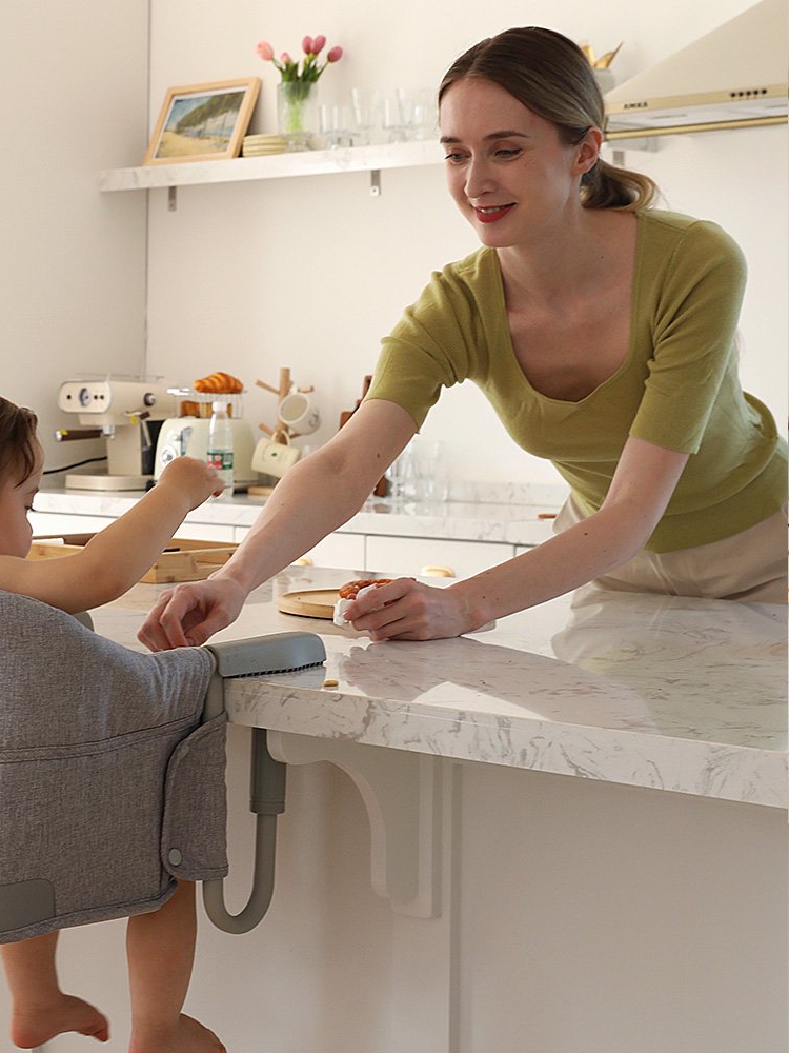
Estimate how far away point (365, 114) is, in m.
3.920
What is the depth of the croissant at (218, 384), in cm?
408.6
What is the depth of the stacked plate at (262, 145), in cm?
407.4
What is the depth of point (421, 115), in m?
3.818
